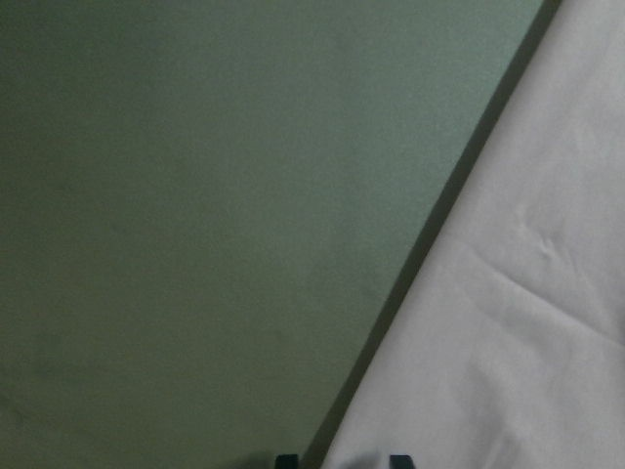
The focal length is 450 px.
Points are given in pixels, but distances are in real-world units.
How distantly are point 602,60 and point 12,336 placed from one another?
0.252 m

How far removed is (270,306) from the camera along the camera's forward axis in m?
0.163

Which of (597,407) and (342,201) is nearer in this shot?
(342,201)

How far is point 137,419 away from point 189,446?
2.0cm

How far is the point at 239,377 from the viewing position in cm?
16.0

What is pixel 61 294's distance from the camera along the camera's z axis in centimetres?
14.7

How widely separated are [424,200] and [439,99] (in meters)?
0.041

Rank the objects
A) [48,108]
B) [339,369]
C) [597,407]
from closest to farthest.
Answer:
[48,108] → [339,369] → [597,407]

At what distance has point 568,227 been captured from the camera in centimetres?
19.2

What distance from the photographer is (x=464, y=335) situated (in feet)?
0.592

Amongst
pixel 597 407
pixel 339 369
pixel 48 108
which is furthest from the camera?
pixel 597 407

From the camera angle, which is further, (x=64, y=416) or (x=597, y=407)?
(x=597, y=407)

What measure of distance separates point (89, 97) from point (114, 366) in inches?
3.51

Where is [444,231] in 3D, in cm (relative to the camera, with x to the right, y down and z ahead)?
(5.2, -0.2, 17.8)

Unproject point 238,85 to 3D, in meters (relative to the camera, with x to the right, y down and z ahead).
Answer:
(-0.026, -0.053, 0.160)

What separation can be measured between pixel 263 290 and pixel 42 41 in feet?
0.357

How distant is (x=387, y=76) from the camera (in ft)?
0.568

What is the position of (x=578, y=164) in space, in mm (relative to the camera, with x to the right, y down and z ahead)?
(113, -31, 193)

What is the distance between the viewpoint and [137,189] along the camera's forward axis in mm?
152

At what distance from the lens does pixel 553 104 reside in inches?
7.49

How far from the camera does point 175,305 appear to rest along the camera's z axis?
0.155m

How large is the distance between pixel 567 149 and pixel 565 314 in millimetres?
70
